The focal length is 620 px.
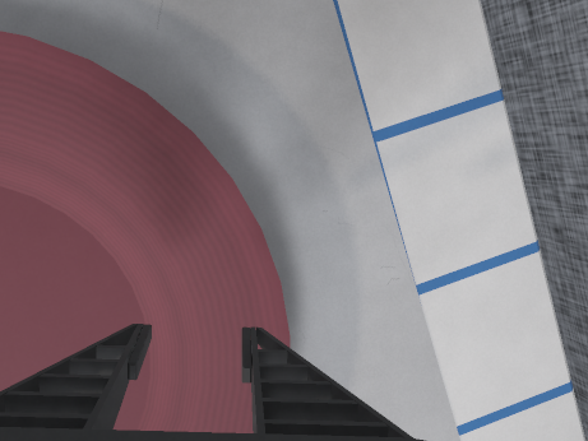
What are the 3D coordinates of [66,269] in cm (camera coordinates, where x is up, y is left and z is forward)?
(-1.6, 7.5, 19.9)

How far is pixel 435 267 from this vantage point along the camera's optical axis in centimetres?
23.5

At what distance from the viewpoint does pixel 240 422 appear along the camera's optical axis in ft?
0.691

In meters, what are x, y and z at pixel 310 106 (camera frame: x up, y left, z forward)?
(0.039, -0.005, 0.216)

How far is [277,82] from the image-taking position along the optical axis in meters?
0.213

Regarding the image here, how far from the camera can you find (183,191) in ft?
0.645

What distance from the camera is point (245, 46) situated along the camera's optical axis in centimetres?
20.9

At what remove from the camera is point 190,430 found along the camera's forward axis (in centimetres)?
21.0

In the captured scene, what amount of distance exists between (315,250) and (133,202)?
67mm

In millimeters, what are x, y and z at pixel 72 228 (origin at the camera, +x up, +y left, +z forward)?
(-3, 72, 198)

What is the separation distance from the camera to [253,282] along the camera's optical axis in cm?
20.5

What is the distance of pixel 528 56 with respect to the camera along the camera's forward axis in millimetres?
708

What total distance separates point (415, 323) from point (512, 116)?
60.3cm

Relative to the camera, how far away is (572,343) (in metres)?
0.819
